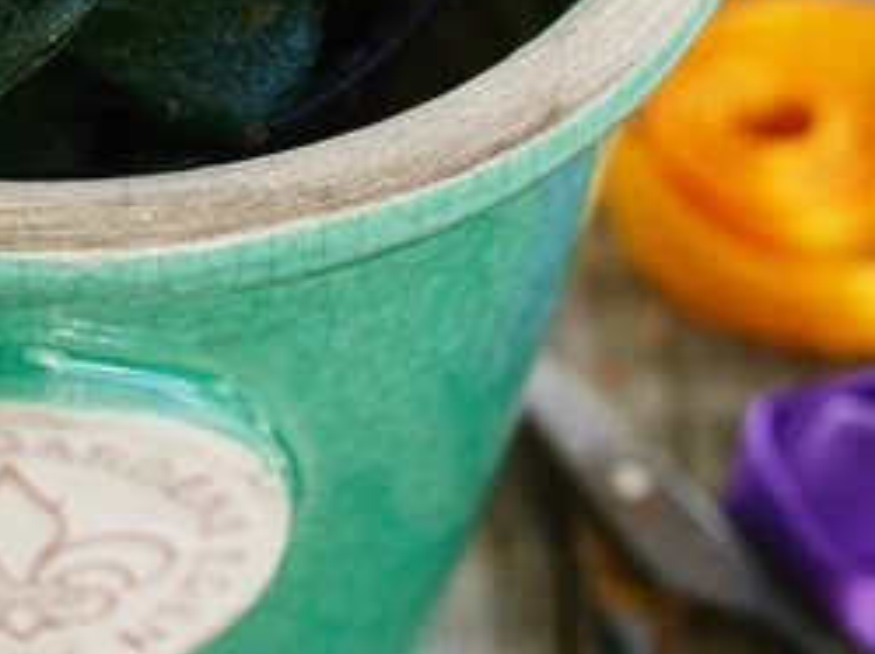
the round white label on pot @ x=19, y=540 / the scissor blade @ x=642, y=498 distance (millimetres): 100
